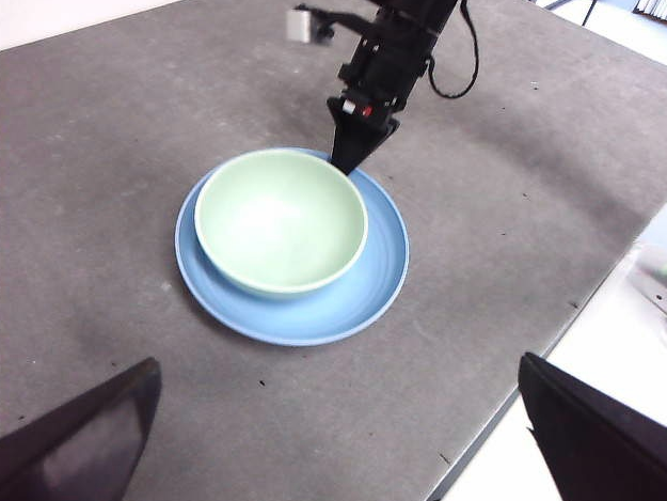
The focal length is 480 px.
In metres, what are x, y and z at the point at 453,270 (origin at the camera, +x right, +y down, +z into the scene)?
(0.125, 0.021, 0.503)

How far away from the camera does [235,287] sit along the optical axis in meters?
0.437

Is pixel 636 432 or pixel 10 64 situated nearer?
pixel 636 432

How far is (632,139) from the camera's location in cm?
69.1

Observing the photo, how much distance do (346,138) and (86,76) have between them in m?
0.413

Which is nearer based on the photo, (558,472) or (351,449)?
(558,472)

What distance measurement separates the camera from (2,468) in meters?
0.076

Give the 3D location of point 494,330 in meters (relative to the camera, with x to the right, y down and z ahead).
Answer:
(0.154, 0.077, 0.462)

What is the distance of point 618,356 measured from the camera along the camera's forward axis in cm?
45.6

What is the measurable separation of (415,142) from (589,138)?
0.844 feet

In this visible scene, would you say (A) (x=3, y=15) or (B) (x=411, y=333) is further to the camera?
(A) (x=3, y=15)

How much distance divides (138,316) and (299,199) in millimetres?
187

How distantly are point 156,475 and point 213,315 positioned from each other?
0.126 metres

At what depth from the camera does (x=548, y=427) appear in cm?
10.4

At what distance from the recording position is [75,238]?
19.25 inches

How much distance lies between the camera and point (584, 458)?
0.302 ft

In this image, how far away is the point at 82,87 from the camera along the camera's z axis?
0.650 m

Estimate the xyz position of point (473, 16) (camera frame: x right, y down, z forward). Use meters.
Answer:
(0.259, -0.434, 0.900)

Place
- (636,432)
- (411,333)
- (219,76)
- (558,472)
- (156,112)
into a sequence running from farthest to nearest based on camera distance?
(219,76) → (156,112) → (411,333) → (558,472) → (636,432)

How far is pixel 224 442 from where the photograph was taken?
0.375 m

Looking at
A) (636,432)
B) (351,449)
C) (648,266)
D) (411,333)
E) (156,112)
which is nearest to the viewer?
(636,432)

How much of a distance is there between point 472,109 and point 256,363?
1.620 feet

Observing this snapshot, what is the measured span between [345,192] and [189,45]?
1.426ft
